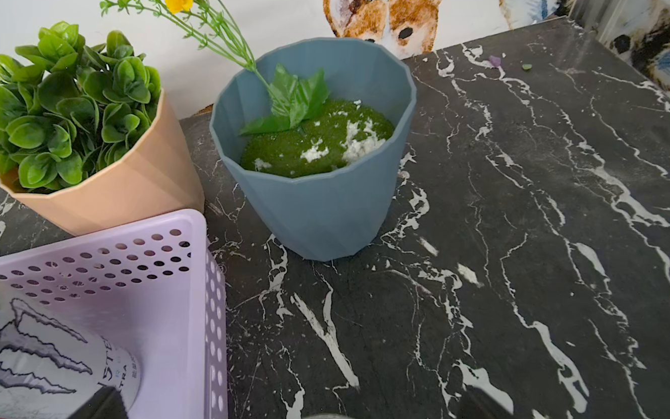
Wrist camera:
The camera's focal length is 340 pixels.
Checking the point at (x=332, y=342) against the point at (x=13, y=297), the one with less depth is the point at (x=13, y=297).
The point at (x=322, y=204) sits 21.0 centimeters from the camera.
The depth at the point at (x=180, y=147) is 27.5 centimeters.
In this image, the depth of the point at (x=505, y=39) is roughly 44.0 centimeters.
The point at (x=505, y=39) and the point at (x=31, y=25) sit about 55.3 centimeters from each other.
